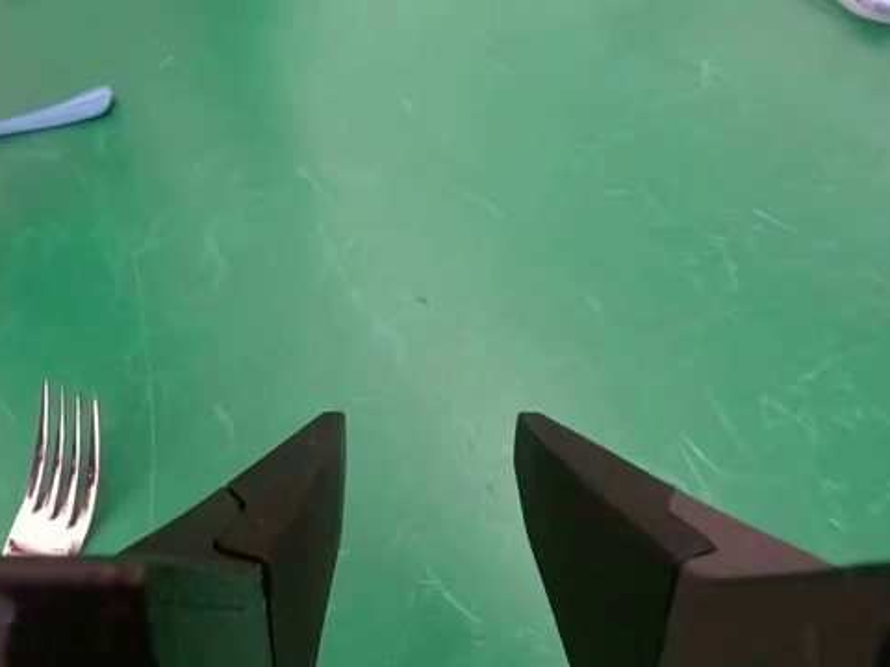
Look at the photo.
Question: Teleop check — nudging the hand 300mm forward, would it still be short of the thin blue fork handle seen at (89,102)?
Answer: No

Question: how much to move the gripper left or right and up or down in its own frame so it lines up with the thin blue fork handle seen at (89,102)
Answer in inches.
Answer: Left by 5.6in, up by 2.3in

